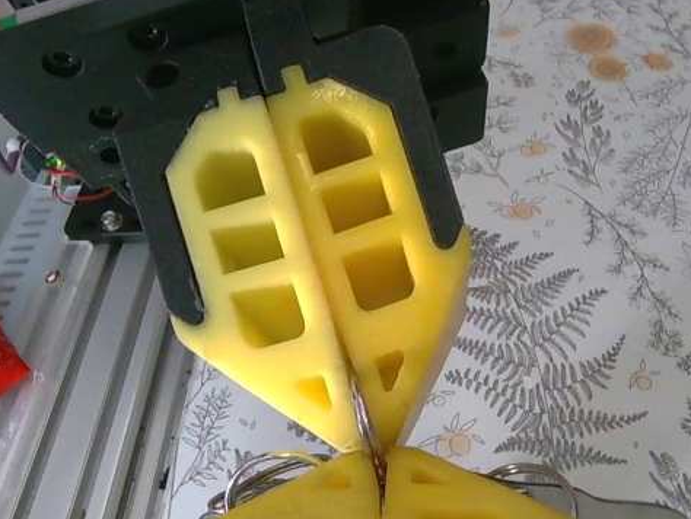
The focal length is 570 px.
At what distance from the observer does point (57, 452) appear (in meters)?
0.303

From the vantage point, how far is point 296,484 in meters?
0.078

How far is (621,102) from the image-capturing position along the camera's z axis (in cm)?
40.2

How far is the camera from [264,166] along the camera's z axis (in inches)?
3.75

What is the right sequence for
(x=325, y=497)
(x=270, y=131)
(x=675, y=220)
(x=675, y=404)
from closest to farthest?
(x=325, y=497)
(x=270, y=131)
(x=675, y=404)
(x=675, y=220)

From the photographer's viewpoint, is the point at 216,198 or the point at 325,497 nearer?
the point at 325,497

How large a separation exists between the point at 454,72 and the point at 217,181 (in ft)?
0.228

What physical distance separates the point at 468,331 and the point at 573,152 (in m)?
0.158

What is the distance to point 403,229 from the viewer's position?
0.094 m

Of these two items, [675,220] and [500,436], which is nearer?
[500,436]

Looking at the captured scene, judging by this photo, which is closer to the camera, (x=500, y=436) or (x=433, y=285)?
(x=433, y=285)

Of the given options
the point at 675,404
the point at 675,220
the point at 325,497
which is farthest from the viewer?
the point at 675,220

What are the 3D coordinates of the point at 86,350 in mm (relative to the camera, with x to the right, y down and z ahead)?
(-151, 53, 338)

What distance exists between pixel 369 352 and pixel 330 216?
0.93 inches

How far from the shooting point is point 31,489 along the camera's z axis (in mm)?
293

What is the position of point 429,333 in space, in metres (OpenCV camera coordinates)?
(0.014, 0.012, 0.092)

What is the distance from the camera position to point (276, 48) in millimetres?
98

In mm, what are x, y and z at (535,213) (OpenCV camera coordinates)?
(120, -29, 353)

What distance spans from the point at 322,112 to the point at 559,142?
33.2 centimetres

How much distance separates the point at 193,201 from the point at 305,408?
0.127ft

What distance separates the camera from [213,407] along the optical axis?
1.006 ft

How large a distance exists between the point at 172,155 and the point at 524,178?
312 mm

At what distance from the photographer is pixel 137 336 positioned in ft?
1.120
